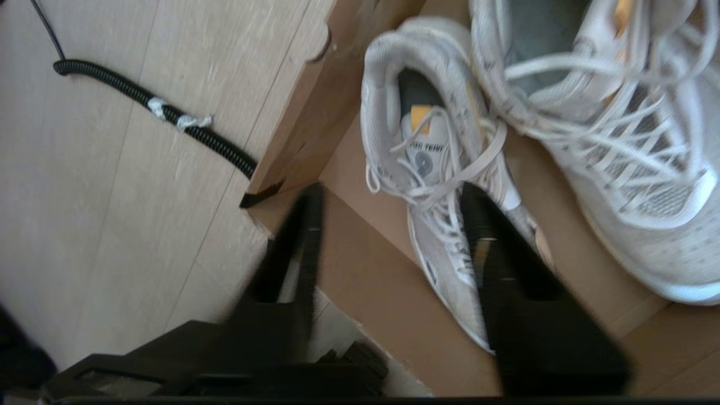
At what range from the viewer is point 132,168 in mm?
572

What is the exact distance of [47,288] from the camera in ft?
2.626

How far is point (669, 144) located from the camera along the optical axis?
0.662ft

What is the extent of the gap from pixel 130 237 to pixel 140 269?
60 millimetres

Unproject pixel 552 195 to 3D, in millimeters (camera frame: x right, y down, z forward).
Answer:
(165, -6, 313)

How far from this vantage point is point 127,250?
2.069 feet

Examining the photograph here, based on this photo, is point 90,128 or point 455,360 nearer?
point 455,360

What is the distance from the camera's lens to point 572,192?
0.306 metres

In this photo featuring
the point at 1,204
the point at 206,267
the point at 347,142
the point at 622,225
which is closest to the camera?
the point at 622,225

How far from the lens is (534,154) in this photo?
31.1 cm

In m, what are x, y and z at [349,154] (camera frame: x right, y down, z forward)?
(-0.014, -0.052, 0.398)

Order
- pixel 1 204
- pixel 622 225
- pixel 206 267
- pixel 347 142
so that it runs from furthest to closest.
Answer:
1. pixel 1 204
2. pixel 206 267
3. pixel 347 142
4. pixel 622 225

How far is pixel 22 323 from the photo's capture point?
0.907 metres

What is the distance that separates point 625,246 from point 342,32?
9.82 inches

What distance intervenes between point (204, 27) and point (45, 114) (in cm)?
43.3

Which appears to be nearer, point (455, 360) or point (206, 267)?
point (455, 360)

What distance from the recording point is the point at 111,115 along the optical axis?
563mm

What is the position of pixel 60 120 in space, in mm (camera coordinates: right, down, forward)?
(-529, -144, 629)

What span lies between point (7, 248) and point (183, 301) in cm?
58.8

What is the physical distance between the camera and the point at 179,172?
1.720ft

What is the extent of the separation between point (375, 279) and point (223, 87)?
307 mm

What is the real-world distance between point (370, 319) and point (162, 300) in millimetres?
481
